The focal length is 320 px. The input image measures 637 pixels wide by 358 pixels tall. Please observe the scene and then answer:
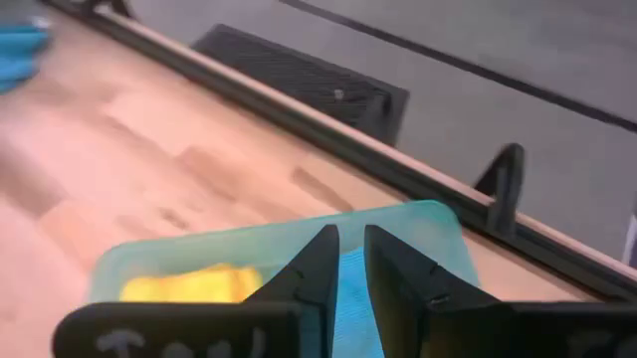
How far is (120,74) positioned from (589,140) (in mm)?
1758

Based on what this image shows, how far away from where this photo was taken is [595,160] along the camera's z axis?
1.354 meters

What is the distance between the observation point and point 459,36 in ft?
5.929

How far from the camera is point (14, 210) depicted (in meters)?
0.312

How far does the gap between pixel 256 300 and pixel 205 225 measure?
26.1 cm

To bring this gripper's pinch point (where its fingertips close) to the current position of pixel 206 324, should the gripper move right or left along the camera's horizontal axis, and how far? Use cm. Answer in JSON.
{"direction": "left", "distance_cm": 2.3}

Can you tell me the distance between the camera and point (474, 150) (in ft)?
4.570

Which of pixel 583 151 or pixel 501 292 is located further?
pixel 583 151

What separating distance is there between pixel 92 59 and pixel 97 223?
0.862 feet

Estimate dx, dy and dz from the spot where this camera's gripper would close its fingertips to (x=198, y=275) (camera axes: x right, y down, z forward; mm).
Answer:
(-100, 51, 127)

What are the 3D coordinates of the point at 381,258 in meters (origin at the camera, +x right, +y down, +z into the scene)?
(0.016, 0.020, 0.083)

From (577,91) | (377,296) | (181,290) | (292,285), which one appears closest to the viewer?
(292,285)

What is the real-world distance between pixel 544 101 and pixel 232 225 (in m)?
1.747

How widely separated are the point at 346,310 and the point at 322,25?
1.931 metres

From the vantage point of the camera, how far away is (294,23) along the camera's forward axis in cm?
190.0

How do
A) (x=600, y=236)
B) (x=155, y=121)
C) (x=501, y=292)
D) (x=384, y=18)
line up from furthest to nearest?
(x=384, y=18) → (x=600, y=236) → (x=155, y=121) → (x=501, y=292)

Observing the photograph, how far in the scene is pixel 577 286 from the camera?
26.2 cm

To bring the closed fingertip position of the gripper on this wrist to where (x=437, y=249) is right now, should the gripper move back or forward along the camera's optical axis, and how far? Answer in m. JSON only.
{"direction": "forward", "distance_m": 0.172}

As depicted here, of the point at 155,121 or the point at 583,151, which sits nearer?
the point at 155,121

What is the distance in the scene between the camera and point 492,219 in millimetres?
277

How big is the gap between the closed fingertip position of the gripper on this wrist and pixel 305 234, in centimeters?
18.7

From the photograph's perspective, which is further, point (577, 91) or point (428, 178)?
point (577, 91)

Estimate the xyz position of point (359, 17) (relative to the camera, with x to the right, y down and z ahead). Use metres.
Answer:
(0.239, -0.981, 1.928)

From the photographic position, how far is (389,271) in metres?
0.078

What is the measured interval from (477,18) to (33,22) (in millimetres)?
2098

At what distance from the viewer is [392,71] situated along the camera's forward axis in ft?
5.462

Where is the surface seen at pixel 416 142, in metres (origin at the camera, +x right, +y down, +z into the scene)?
(0.424, -0.168, 1.419)
